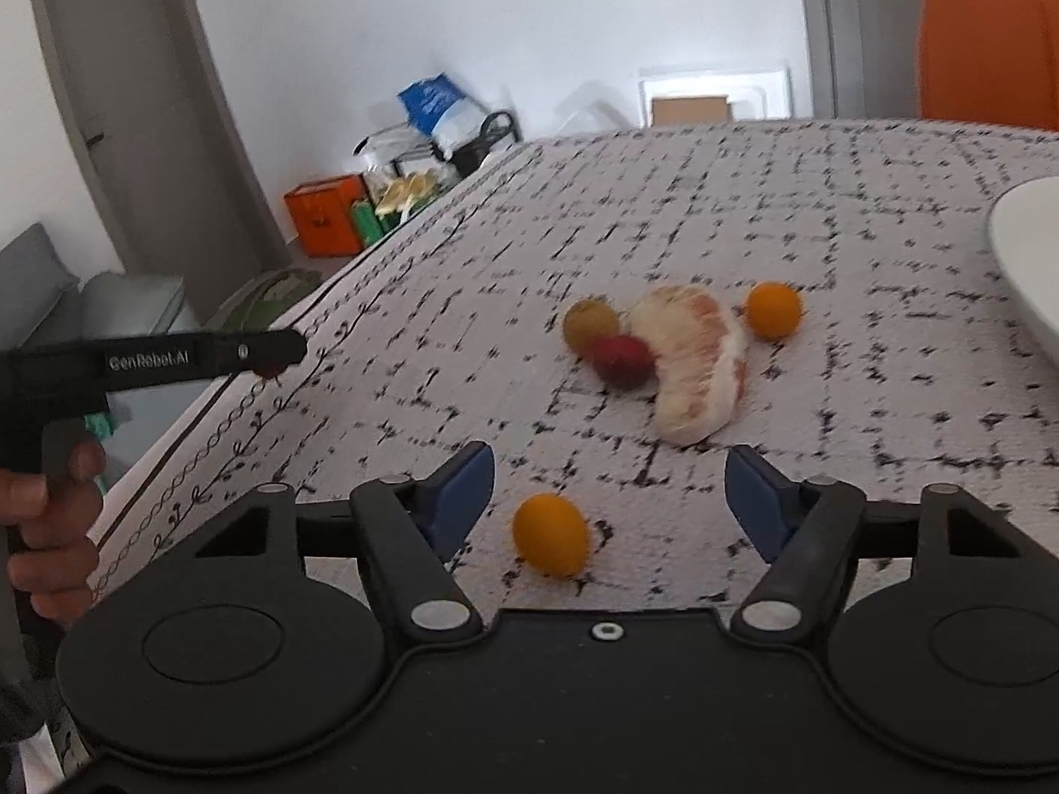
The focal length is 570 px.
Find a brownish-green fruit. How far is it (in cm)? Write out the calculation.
Pixel: (590, 324)
Edge pixels: (565, 343), (611, 306)
Span in the image = √((611 − 565)² + (343 − 306)²) = 59 px
Physical span ≈ 2.6 cm
Distance = focal length × physical span ÷ span in the image = 570 × 2.6 ÷ 59 = 25.1 cm
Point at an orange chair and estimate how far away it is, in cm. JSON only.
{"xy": [1045, 46], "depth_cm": 52.9}
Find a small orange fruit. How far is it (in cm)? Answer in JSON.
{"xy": [552, 534], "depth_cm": 15.6}
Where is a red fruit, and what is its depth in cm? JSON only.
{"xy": [624, 359], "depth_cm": 22.5}
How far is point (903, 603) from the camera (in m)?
0.05
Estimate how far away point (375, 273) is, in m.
0.38
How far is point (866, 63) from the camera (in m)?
1.41
